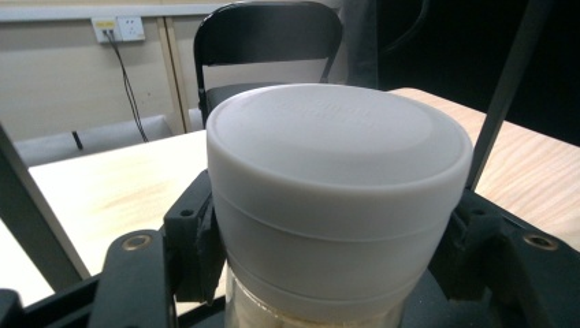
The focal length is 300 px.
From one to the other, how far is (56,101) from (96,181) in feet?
3.844

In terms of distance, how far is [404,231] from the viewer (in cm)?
5.8

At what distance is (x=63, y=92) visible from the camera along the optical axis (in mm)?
1239

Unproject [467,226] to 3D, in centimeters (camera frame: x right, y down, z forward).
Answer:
(4.3, 1.5, 7.1)

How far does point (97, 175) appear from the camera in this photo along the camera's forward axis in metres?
0.385

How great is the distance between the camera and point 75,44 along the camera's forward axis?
1.185m

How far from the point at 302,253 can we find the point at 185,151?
42.4 cm

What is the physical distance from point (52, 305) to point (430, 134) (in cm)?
8.9

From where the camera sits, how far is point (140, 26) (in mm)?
1263

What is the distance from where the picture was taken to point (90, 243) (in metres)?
0.289

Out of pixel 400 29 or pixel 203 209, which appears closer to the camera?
pixel 203 209

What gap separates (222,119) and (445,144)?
0.166 ft

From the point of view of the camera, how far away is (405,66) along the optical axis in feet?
5.074

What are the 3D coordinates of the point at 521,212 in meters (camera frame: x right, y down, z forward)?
(0.258, 0.053, 0.329)

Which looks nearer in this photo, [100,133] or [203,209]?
[203,209]

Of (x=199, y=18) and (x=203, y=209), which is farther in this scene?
(x=199, y=18)

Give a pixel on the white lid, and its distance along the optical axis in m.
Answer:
(338,164), 0.056 m

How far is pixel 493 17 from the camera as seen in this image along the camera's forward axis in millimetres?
1188
